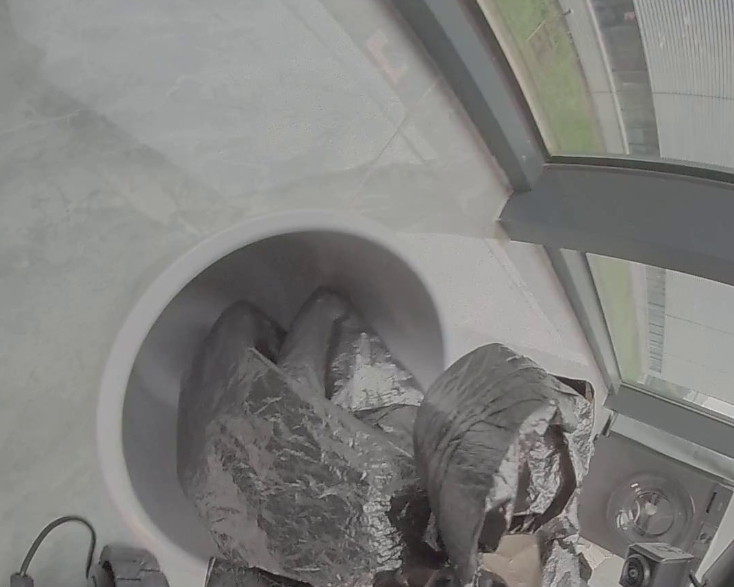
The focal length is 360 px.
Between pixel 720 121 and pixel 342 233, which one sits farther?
pixel 720 121

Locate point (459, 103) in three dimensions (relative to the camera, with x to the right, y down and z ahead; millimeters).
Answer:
(125, -299, 527)

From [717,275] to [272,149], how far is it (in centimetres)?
60.1

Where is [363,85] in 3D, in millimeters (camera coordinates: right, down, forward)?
(-15, -259, 436)

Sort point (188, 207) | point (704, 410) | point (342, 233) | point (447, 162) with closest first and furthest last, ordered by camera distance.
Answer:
1. point (342, 233)
2. point (188, 207)
3. point (447, 162)
4. point (704, 410)

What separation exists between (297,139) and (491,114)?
300 millimetres

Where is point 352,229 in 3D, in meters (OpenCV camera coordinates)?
(-0.008, -0.032, 0.186)

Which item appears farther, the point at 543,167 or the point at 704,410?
the point at 704,410

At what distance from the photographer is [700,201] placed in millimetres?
388

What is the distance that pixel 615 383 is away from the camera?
139.0 cm

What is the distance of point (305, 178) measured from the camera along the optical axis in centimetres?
42.1

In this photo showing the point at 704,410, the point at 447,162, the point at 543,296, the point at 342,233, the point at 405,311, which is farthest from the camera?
the point at 704,410

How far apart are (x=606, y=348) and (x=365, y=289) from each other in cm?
127.5

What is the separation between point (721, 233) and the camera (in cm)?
34.8

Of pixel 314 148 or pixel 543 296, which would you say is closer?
pixel 314 148

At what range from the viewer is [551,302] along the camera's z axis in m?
0.846

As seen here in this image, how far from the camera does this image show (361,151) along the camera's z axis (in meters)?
0.456

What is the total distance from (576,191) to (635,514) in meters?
1.774

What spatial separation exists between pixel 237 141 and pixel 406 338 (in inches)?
10.61

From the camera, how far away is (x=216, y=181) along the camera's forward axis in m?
0.364

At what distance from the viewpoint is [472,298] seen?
644 mm

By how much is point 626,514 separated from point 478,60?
2.030 m

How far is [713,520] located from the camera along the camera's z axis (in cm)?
92.5
